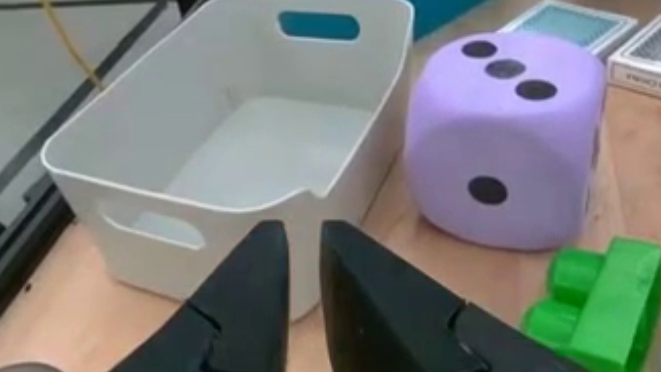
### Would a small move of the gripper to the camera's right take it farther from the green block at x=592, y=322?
No

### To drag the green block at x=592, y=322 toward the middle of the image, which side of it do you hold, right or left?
Left

